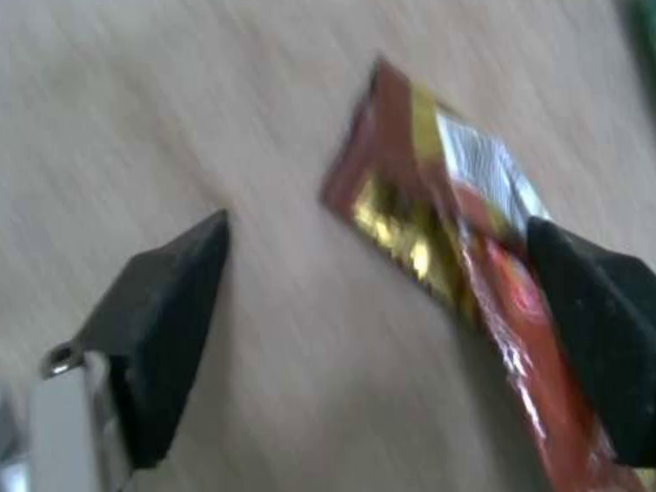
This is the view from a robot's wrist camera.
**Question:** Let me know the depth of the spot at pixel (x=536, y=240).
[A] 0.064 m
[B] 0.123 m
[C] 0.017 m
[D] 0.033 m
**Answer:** B

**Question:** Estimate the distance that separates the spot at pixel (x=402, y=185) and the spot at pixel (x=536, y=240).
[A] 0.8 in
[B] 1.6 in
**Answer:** B

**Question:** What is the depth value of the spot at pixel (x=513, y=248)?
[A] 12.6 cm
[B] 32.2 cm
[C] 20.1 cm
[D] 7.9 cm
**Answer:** A

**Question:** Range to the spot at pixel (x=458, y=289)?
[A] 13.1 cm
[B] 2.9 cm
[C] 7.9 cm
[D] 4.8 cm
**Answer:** A

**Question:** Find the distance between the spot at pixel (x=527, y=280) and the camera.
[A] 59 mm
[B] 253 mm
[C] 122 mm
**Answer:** C

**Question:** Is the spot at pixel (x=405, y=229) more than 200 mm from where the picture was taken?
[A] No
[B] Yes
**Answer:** A

